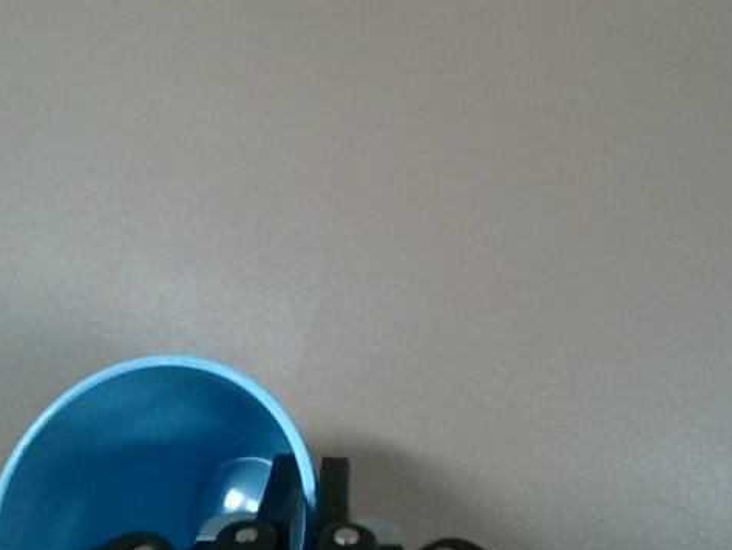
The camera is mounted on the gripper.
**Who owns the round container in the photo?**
The photo can't show who owns it.

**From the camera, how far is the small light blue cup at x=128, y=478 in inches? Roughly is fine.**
7 inches.

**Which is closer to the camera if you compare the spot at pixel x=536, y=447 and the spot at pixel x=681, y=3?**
The spot at pixel x=536, y=447.

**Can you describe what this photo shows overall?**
A blue, round, open-topped container sits at the lower left, with its rim held between the black fingers of a gripper. The rest of the view is a plain greyish surface with soft shading and nothing else on it.

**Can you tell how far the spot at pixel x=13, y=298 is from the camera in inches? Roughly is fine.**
11 inches.

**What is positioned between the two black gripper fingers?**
The rim of the blue container is between the two black fingers.

